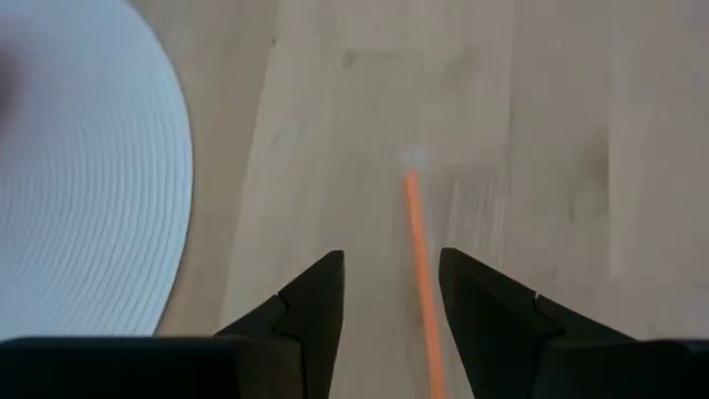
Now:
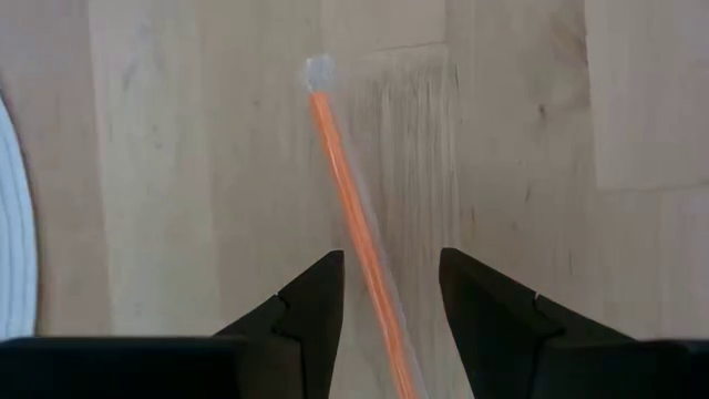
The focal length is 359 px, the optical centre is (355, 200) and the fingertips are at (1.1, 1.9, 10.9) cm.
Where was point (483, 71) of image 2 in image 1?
[530, 177]
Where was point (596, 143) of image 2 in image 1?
[611, 242]
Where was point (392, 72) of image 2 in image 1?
[464, 168]
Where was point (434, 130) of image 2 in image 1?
[489, 211]
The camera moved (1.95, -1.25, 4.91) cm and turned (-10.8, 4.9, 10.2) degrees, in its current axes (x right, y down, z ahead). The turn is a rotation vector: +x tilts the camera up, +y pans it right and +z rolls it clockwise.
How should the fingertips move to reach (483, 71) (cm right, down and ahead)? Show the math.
Same point in image 1: (530, 177)
Lens distortion: small
Without the rotation = (530, 177) rotated by (10.8, -4.9, -10.2) degrees = (487, 81)
Disparity in y = 81 - 71 = 10 px
Pixels from centre = 81 - 200 = -119 px
Depth = (focal length · move down - pixels from centre · move ahead) / disparity = (359 · (-1.25) - (-119) · 4.91) / 10 = (-448.75 - (-584.29)) / 10 = 135.54 / 10 = 13.6 cm
Right of the camera = (x - centre x) · depth / focal length = (483 - 355) · 13.6 / 359 = 4.8 cm
Down from the camera = (y - centre y) · depth / focal length = (71 - 200) · 13.6 / 359 = -4.9 cm
Offset = (right, down, depth) - fingertips = (4.8, -4.9, 13.6) - (1.1, 1.9, 10.9) = (3.7, -6.8, 2.7) cm
Between the fingers? no
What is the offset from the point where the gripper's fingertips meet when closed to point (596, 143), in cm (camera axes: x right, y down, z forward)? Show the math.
Same point in image 1: (611, 242)
Lens distortion: small
Without the rotation = (611, 242) rotated by (10.8, -4.9, -10.2) degrees = (566, 133)
Disparity in x = 566 - 596 = -30 px
Pixels from centre = 566 - 355 = 211 px
Depth = (focal length · move right - pixels from centre · move ahead) / disparity = (359 · 1.95 - 211 · 4.91) / (-30) = (700.05 - 1036.01) / (-30) = -335.96 / (-30) = 11.2 cm
Right of the camera = (x - centre x) · depth / focal length = (596 - 355) · 11.2 / 359 = 7.5 cm
Down from the camera = (y - centre y) · depth / focal length = (143 - 200) · 11.2 / 359 = -1.8 cm
Offset = (right, down, depth) - fingertips = (7.5, -1.8, 11.2) - (1.1, 1.9, 10.9) = (6.4, -3.7, 0.3) cm
Between the fingers? no
